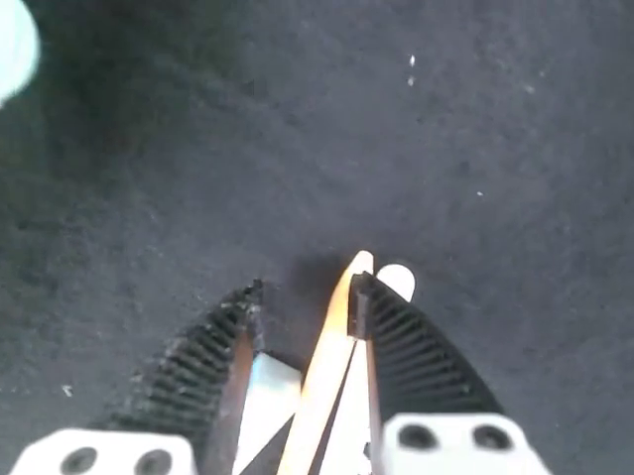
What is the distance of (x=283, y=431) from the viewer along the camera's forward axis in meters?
0.168

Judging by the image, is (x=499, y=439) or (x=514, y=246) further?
(x=514, y=246)

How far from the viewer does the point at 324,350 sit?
0.145m

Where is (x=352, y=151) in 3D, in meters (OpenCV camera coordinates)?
(0.010, -0.024, 0.123)

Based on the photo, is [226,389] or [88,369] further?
[88,369]

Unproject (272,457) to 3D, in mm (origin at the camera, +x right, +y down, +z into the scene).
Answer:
(-17, 84, 174)

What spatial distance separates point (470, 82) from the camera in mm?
116

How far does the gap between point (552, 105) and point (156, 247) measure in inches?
4.60

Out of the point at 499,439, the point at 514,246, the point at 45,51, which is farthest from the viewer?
the point at 514,246

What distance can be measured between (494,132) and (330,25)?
0.169 feet

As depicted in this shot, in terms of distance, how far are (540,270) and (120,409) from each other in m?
0.121

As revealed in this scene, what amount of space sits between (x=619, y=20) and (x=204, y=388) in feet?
0.424

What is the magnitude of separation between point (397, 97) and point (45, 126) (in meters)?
0.093

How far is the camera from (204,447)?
0.079m

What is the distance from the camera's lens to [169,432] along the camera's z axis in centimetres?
8.0

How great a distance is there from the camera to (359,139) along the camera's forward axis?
12.1 cm

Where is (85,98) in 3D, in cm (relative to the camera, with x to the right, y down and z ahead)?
(-6.0, -3.6, 11.5)

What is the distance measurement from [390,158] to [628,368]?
116 millimetres

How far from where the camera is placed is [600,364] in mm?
157

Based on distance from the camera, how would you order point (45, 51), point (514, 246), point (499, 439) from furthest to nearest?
point (514, 246)
point (45, 51)
point (499, 439)

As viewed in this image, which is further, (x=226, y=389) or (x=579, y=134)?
(x=579, y=134)

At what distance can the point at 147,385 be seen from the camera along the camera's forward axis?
90mm

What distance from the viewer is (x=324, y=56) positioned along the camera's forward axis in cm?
11.2
